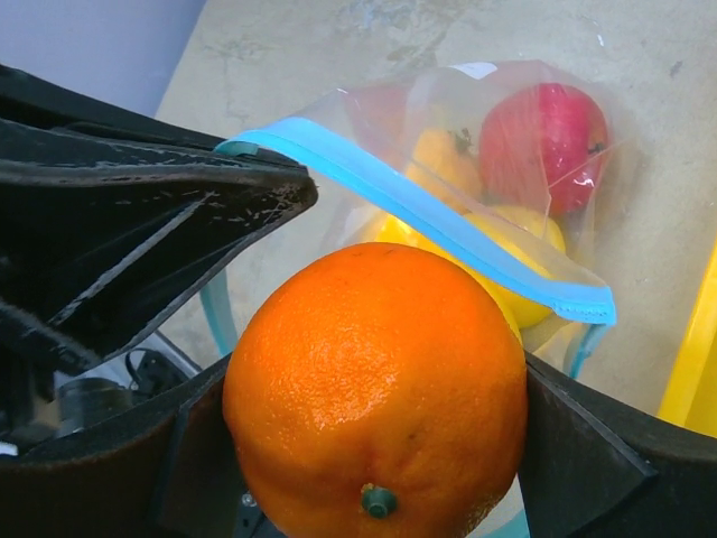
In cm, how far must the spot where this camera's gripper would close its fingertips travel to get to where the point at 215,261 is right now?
5.8

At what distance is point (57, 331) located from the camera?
4.97 inches

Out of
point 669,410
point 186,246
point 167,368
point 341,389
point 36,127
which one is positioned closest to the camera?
point 341,389

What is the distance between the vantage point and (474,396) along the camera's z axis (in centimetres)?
9.5

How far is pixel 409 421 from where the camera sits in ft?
0.298

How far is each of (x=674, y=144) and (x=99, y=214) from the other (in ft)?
1.039

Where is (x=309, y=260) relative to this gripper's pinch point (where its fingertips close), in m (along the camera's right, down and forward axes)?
(-0.048, -0.035, 0.273)

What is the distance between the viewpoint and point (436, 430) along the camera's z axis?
92 mm

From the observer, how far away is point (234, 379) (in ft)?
0.347

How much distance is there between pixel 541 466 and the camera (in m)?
0.106

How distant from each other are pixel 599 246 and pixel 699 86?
114 mm

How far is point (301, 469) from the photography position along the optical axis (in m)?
0.093

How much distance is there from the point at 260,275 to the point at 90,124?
0.331 meters

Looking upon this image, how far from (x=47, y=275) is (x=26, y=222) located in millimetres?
17

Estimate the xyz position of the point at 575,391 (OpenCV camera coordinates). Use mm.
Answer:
(46, 26, 99)

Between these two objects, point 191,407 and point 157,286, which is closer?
point 191,407

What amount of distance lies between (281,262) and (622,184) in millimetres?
276

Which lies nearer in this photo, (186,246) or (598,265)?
(186,246)

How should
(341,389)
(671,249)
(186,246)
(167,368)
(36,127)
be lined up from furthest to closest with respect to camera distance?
(167,368)
(671,249)
(186,246)
(36,127)
(341,389)

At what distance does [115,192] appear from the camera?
0.392 ft

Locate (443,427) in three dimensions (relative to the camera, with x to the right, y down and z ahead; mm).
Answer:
(16, 30, 92)

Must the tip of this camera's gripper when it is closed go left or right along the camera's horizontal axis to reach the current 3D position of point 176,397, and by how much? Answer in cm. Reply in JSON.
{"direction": "left", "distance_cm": 4.4}

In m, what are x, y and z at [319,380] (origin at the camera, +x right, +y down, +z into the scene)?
(-0.007, 0.022, 0.094)

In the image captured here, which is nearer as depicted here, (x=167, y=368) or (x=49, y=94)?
(x=49, y=94)

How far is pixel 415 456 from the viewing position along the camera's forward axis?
9.1 centimetres

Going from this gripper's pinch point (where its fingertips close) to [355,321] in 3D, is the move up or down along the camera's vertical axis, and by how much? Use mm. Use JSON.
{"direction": "up", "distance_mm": 18}

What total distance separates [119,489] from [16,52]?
53.6 cm
